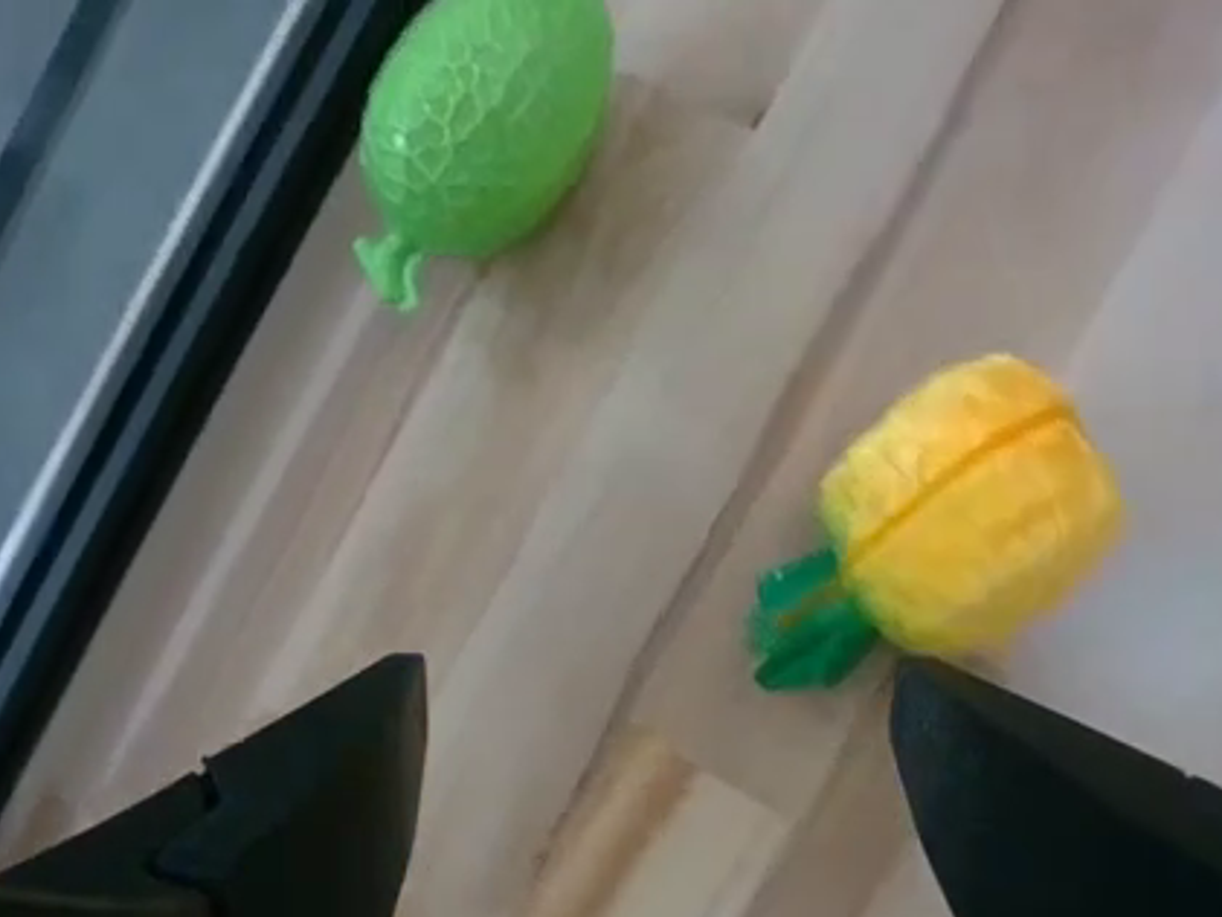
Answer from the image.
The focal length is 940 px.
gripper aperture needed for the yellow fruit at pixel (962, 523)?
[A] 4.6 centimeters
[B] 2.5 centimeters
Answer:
A
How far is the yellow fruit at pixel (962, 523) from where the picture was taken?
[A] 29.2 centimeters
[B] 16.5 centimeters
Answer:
B
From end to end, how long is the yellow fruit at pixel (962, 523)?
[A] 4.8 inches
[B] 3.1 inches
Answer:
B
